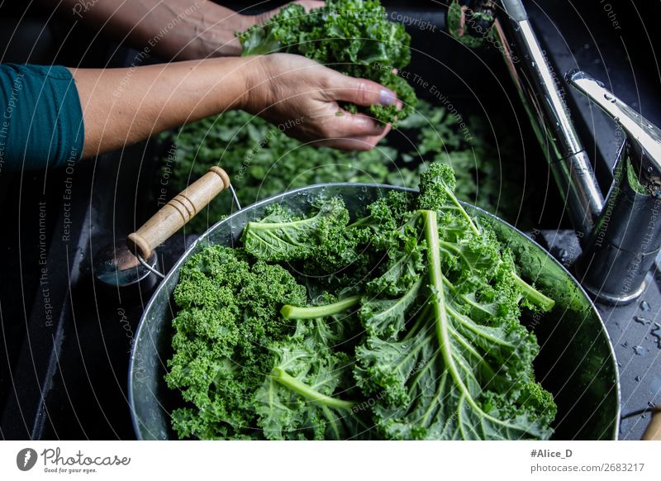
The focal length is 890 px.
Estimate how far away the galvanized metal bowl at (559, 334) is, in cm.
71.0
